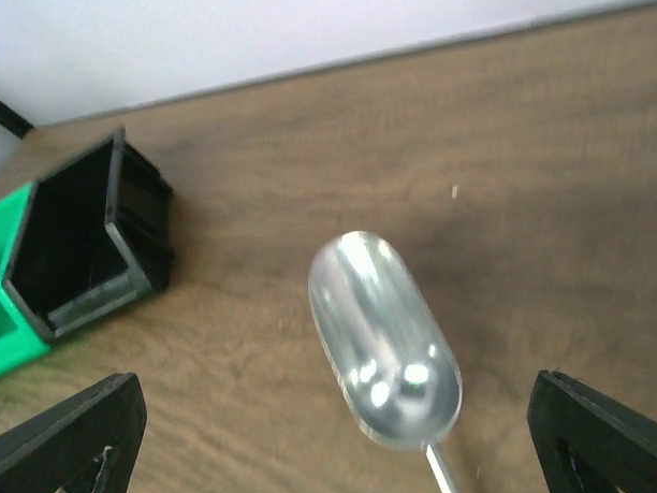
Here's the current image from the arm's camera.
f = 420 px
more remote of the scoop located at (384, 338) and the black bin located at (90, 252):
the black bin
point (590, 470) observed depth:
79mm
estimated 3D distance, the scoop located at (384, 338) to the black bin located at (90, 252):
385mm
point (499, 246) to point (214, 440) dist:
230mm
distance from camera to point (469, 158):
314mm
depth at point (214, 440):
284mm
